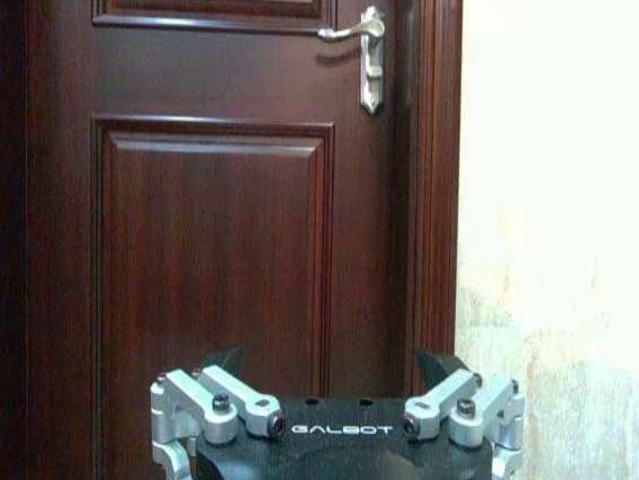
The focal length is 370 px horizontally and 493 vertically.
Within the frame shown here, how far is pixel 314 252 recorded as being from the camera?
700mm

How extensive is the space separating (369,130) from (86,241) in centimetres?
55.4

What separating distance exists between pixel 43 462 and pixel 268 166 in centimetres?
59.7

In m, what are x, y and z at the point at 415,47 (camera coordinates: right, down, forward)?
(0.161, -0.240, 0.610)

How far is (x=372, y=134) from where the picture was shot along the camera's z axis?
696 mm

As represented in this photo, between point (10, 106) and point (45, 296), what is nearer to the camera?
point (10, 106)

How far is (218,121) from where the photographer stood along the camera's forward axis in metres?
0.680

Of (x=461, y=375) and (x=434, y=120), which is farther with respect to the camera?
(x=434, y=120)

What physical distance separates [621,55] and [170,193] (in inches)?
31.67

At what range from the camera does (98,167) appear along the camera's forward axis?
0.670 m

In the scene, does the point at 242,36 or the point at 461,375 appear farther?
the point at 242,36

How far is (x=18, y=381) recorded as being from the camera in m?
0.654

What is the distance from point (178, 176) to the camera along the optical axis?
2.232 feet

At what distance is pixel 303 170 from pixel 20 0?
0.553 m

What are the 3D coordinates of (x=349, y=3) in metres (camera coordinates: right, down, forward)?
(0.057, -0.335, 0.690)

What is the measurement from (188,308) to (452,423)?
2.091 ft

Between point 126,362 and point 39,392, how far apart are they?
16.4cm

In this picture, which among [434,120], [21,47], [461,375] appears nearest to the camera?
[461,375]

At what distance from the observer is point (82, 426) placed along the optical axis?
2.247ft

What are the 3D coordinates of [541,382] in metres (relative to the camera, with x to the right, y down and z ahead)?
(0.373, 0.179, 0.619)

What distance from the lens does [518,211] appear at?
0.613 m

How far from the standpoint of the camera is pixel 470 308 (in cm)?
61.2

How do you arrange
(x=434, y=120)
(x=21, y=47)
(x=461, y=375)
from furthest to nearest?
(x=21, y=47), (x=434, y=120), (x=461, y=375)
